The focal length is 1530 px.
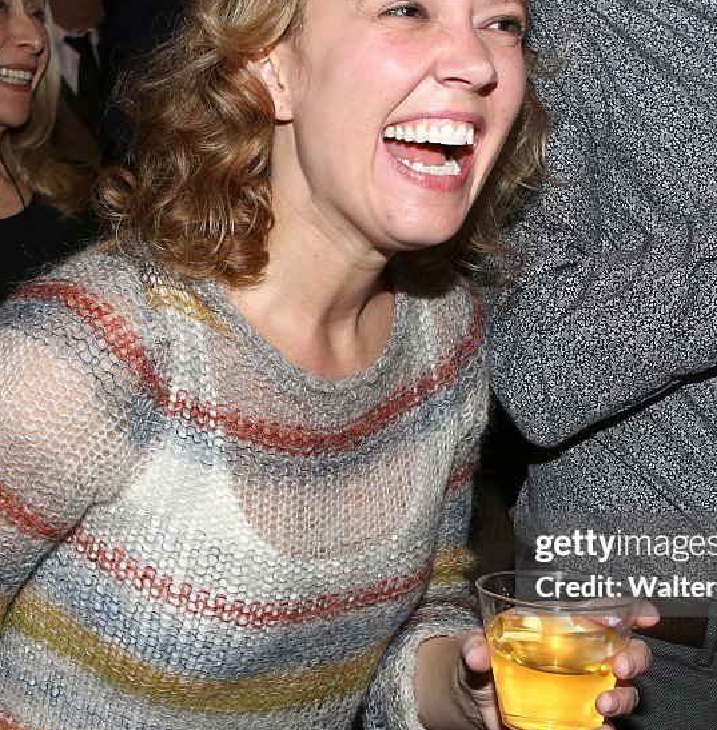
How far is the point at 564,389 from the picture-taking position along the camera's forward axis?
158cm

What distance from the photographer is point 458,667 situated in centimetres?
150

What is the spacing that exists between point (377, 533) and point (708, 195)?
0.52 metres

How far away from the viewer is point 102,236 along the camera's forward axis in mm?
2059

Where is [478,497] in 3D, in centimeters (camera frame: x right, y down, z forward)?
(21, 23, 266)

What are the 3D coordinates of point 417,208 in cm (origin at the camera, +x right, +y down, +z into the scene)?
(5, -14, 138)

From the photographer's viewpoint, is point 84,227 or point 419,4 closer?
point 419,4

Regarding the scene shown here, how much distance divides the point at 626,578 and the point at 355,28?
2.25 ft

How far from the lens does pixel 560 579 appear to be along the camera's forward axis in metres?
1.63

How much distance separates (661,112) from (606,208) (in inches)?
4.8

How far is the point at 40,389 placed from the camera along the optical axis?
50.5 inches

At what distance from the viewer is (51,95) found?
320 centimetres

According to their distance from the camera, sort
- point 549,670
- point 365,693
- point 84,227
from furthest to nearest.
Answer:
point 84,227 → point 365,693 → point 549,670

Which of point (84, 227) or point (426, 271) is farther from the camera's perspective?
point (84, 227)

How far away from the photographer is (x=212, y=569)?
1.37m

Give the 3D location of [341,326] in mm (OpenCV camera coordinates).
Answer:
(-17, -39, 1533)

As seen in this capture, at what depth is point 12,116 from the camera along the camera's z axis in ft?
9.70

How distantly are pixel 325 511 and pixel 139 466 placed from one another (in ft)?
0.63

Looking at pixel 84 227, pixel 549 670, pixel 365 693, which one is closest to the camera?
pixel 549 670

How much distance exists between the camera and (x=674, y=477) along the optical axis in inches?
65.5

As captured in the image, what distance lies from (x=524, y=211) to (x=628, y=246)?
0.40 feet

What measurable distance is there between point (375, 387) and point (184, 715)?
364mm

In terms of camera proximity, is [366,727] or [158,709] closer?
[158,709]
